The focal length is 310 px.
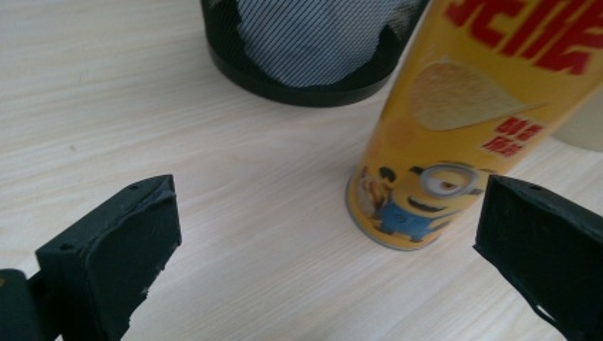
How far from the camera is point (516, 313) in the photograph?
0.178 m

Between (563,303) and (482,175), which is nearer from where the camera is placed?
(563,303)

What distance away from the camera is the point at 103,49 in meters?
0.275

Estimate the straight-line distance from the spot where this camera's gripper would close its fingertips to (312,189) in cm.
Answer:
10.0

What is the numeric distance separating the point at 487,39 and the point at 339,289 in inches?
5.48

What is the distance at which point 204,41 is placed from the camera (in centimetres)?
30.1

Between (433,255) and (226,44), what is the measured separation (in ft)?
0.706

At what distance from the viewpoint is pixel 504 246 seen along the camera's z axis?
8.4 centimetres

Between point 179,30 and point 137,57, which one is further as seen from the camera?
point 179,30

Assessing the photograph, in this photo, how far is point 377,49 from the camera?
0.797 ft

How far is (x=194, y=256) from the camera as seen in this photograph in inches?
6.89

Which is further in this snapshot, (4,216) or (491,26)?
(4,216)

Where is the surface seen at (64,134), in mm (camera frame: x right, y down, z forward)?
(-166, -26, 214)

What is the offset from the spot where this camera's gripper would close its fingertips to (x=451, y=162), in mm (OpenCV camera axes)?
(53, -11, 16)

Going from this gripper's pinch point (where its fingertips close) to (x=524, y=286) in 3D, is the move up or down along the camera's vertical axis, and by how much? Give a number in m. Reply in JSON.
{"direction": "down", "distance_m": 0.022}

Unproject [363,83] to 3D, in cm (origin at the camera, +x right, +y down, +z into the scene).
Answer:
(5.2, -7.4, 26.1)

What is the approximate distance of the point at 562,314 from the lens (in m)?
0.068

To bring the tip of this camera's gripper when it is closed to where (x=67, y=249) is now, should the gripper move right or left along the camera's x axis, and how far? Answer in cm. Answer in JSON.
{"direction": "left", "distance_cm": 5.3}

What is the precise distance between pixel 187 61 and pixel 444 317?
0.280 meters

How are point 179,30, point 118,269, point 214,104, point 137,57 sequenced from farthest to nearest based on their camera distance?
point 179,30, point 137,57, point 214,104, point 118,269

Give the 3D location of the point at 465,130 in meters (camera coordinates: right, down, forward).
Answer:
(0.062, -0.015, 0.117)

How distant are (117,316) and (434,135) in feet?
0.395

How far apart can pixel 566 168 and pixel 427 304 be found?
19.2 cm

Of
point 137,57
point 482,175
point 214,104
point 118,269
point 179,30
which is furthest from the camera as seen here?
point 179,30

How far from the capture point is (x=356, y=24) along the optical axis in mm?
214

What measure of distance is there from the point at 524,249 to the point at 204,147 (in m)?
0.196

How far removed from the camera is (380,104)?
277 mm
